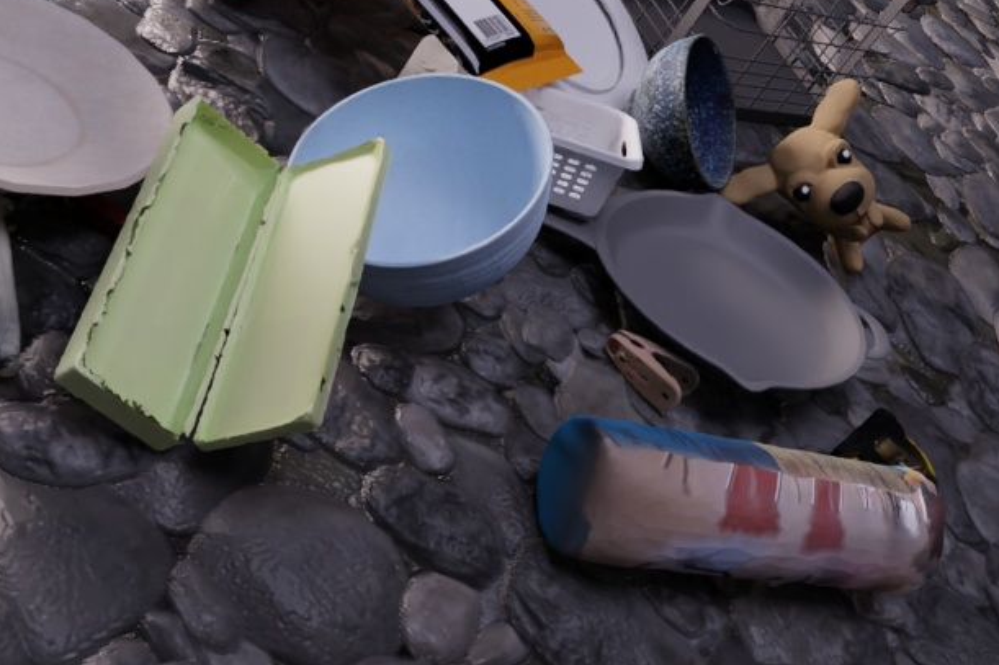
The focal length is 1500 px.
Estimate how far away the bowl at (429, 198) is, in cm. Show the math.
Edges: (289, 157), (553, 157)
True span across the view ≈ 14.9 cm
Span in the image = 553 - 289 = 264 px
Depth = focal length × true span / span in the image = 1500 × 14.9 / 264 = 84.7 cm
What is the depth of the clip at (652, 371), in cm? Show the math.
Edges: (613, 331), (685, 398)
True span across the view ≈ 5.9 cm
Span in the image = √((685 - 613)² + (398 - 331)²) = 98 px
Depth = focal length × true span / span in the image = 1500 × 5.9 / 98 = 90.3 cm
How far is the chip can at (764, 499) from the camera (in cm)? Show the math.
Edges: (535, 499), (941, 499)
True span across the view ≈ 21.9 cm
Span in the image = 941 - 535 = 406 px
Depth = focal length × true span / span in the image = 1500 × 21.9 / 406 = 80.9 cm
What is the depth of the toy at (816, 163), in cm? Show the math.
Edges: (726, 199), (855, 79)
True span across the view ≈ 13.1 cm
Span in the image = √((855 - 726)² + (199 - 79)²) = 176 px
Depth = focal length × true span / span in the image = 1500 × 13.1 / 176 = 111.6 cm
